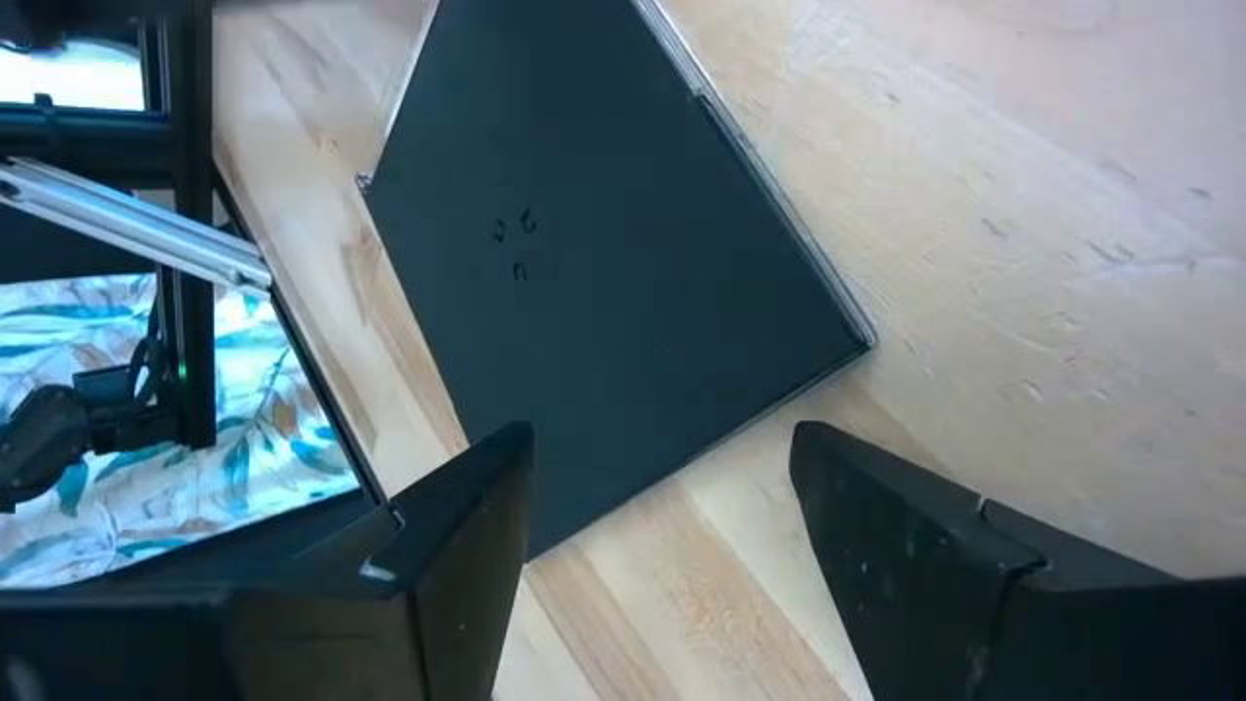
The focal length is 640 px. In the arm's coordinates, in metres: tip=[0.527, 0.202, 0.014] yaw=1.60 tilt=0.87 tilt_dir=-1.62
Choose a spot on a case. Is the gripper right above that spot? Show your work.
Case: pixel (586, 275)
Where the gripper would land: (734, 436)
Error right in the image ≈ -0.041 m
Error up in the image ≈ 0.025 m
Image right, in the arm's axes = (cos(yaw), sin(yaw)) = (cos(1.60), sin(1.60)) = (-0.029, 1.000)
Image up, in the arm's axes = (-sin(yaw), cos(yaw)) = (-1.000, -0.029)
Move = error right · image right + error up · image up = -0.041 · (-0.029, 1.000) + 0.025 · (-1.000, -0.029) = (-0.024, -0.042) m
New position = tip + move = (0.527, 0.202) + (-0.024, -0.042) = (0.503, 0.160) m
Distance to move = √((-0.024)² + (-0.042)²) = 0.048 m
Lined up (within 0.02 m)? 0.048 ≥ 0.02, so no
